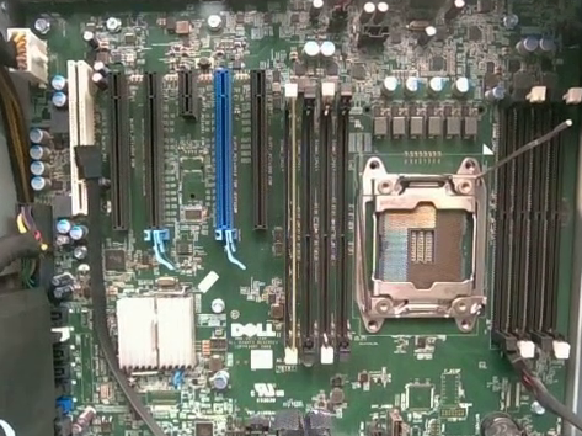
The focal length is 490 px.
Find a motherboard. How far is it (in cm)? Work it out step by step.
Location: (321, 246)
Edge pixels: (57, 239), (571, 223)
Size in the image = √((571 − 57)² + (239 − 223)²) = 514 px
Actual size ≈ 30.4 cm
Depth = focal length × actual size / size in the image = 490 × 30.4 / 514 = 29.0 cm
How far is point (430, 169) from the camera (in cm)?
28.5
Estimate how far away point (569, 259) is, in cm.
28.8
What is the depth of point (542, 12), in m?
0.28
